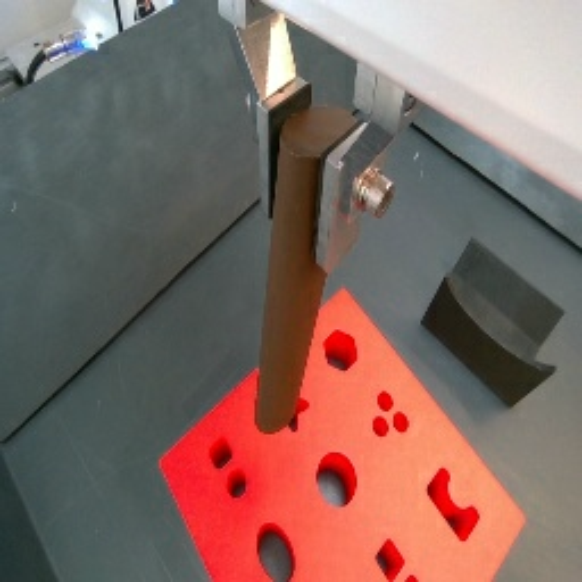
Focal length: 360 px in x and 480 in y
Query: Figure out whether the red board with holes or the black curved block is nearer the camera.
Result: red board with holes
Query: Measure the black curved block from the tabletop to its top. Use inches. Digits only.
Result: 2.6
